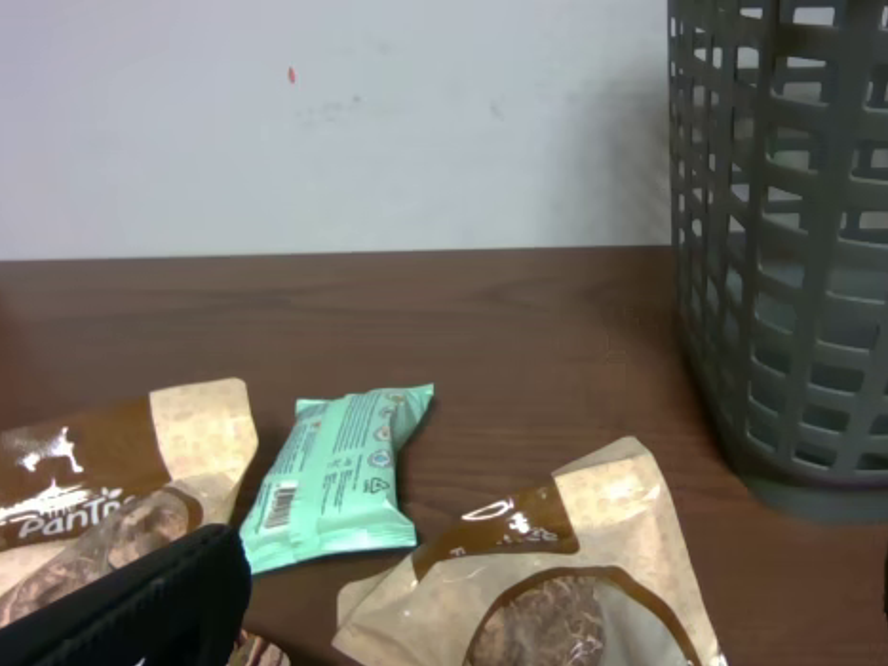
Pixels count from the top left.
* **fingertip approach offset of the brown snack pouch located at (548, 598):** 4 inches
* **fingertip approach offset of the teal packet located at (326, 510):** 6 inches
* **wrist-cam fingertip alignment to the brown snack pouch located at (548, 598):** 0 inches right, 5 inches down
* **the teal packet located at (326, 510) left-right offset relative to the gripper:** 4 inches left
